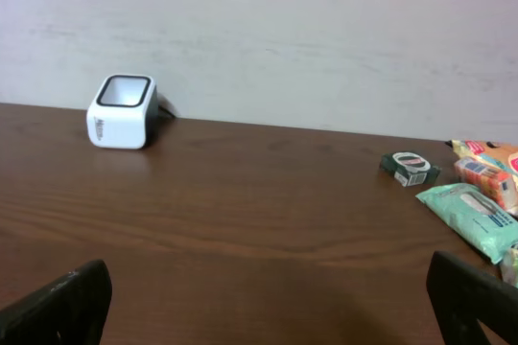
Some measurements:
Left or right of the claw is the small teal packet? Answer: right
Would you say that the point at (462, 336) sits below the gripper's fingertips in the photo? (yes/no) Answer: yes
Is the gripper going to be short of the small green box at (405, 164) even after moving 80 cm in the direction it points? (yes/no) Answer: no
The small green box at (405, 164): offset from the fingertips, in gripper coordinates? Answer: right 21.3 cm, down 11.4 cm, forward 36.1 cm
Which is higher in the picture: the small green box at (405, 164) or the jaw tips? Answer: the small green box at (405, 164)
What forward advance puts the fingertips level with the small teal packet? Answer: roughly 25.1 cm
